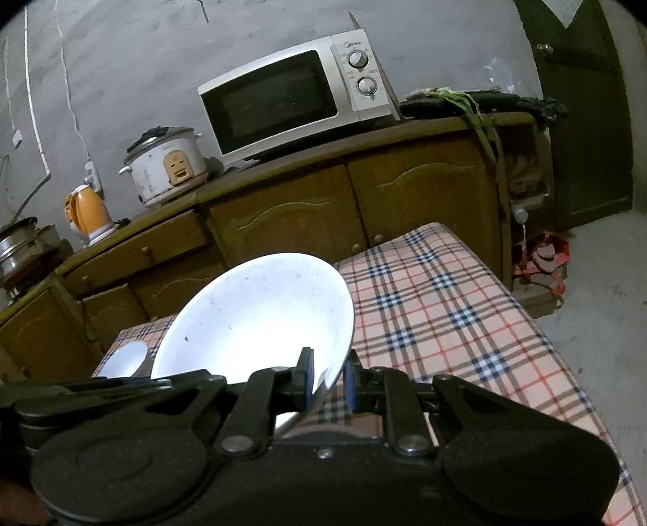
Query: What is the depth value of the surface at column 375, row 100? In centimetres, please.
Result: 63.0
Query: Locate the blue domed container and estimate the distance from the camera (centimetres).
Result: not found
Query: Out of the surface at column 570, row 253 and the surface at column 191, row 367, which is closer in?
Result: surface at column 191, row 367
